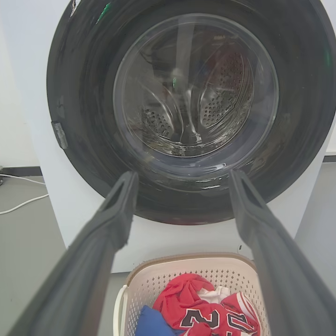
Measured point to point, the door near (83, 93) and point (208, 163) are 0.286m apart.
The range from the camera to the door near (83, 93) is 0.385m.
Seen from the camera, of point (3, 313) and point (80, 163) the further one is point (3, 313).
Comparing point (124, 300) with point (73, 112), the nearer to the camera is point (73, 112).
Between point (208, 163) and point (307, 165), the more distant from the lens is point (208, 163).
